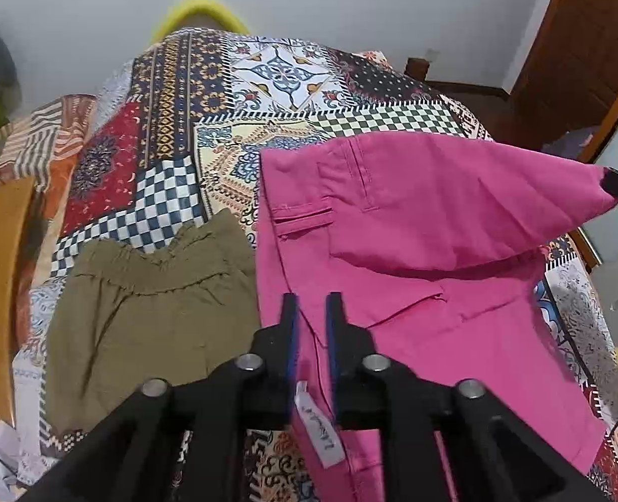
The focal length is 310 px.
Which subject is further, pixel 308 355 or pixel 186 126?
pixel 186 126

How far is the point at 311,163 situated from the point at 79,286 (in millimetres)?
249

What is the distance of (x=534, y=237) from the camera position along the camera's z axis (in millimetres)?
212

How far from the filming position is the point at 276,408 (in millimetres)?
68

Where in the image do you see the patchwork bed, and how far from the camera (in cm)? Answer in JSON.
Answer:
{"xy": [292, 77], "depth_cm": 48.0}

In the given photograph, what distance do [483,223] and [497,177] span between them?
0.041m

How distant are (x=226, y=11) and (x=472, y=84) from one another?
1.708 meters

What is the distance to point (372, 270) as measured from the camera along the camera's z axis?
0.263 metres

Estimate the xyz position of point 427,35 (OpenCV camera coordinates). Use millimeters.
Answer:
(663, -1185, 1319)

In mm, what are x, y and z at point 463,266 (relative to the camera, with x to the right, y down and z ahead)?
(140, 16, 257)

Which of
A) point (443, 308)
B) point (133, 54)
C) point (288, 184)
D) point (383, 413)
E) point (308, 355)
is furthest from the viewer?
point (133, 54)

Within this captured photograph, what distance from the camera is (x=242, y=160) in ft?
1.165

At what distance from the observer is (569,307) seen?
306mm

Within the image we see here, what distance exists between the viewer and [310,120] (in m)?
0.453

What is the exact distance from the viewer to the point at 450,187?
0.737 ft

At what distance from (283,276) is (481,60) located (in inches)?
86.25

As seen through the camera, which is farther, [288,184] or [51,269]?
[51,269]

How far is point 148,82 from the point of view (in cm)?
41.8
